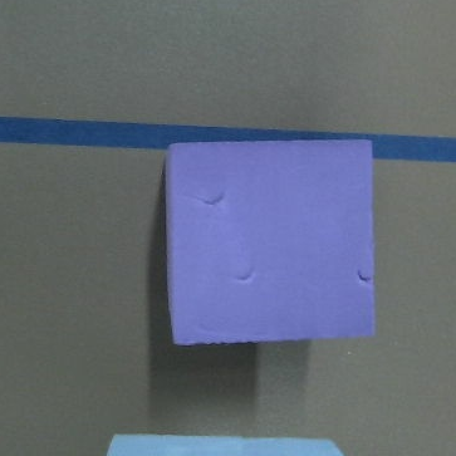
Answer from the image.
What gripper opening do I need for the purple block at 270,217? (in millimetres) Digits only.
61
